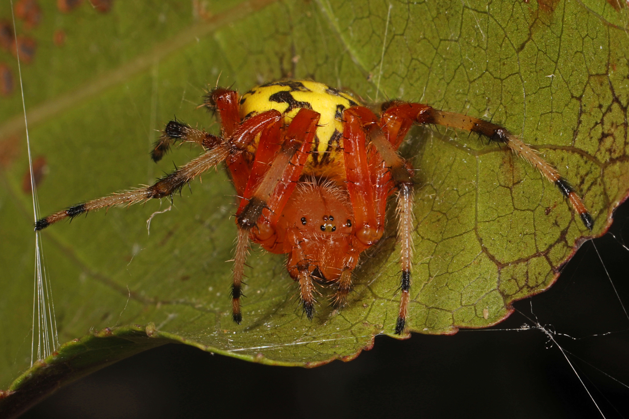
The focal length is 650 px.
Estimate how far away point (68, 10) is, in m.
0.060
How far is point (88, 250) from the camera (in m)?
0.058
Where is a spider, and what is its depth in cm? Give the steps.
Position in the image: (314, 178)
Endpoints: (42, 219), (567, 181)
Size in the image = √((567 − 42)² + (219 − 181)²) = 526 px
Actual size ≈ 3.5 cm
Distance = focal length × actual size ÷ size in the image = 650 × 3.5 ÷ 526 = 4.3 cm
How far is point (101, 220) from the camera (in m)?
0.059
